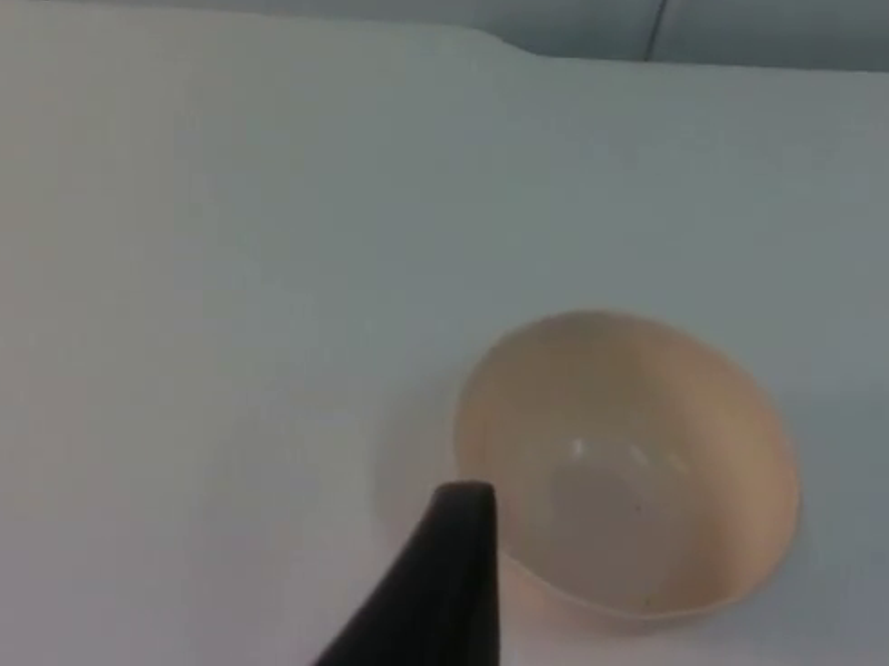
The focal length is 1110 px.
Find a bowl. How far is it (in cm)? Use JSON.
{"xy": [627, 464], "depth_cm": 52.0}
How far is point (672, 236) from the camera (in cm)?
64.3
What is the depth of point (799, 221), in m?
0.67
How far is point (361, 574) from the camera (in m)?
0.46
